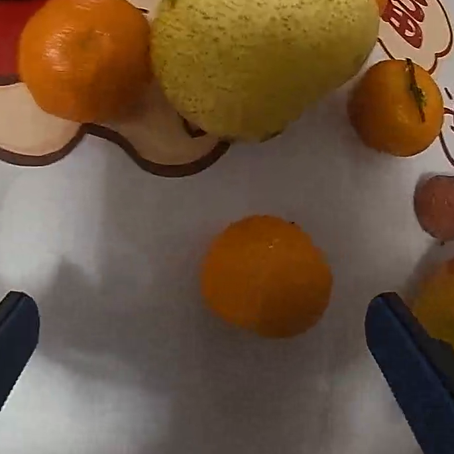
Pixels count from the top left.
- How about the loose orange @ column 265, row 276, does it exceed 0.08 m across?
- Nope
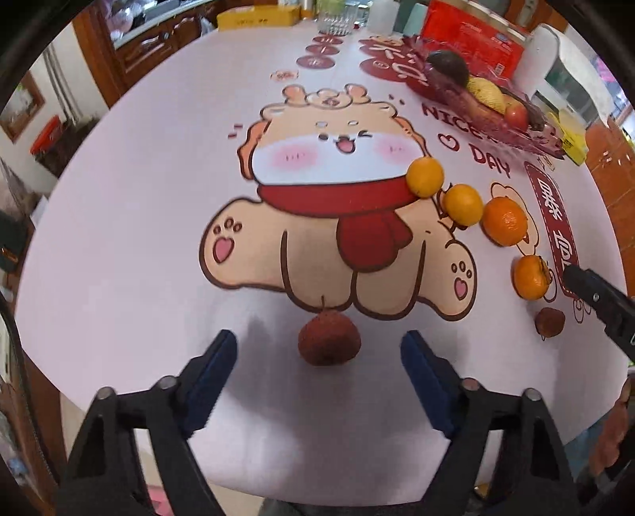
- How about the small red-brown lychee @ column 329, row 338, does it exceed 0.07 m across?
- Nope
